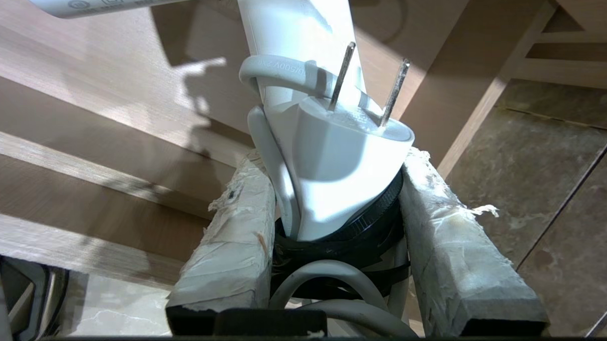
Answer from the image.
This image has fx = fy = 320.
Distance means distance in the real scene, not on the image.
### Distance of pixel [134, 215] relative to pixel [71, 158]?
7 cm

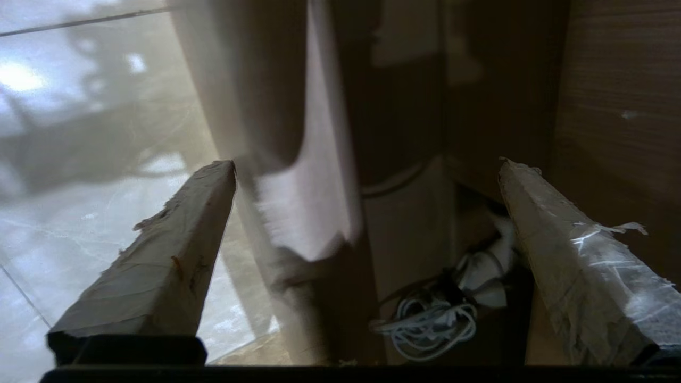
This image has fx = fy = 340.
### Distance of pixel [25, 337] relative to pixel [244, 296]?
29 cm

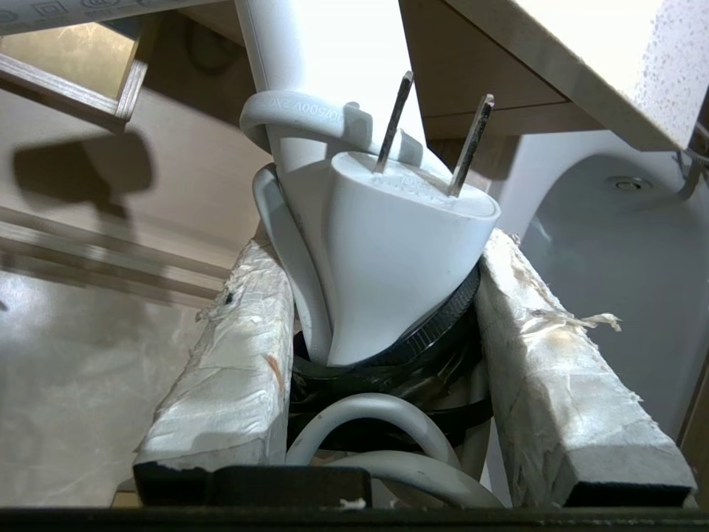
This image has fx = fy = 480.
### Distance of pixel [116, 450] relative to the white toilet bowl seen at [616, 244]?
116 cm

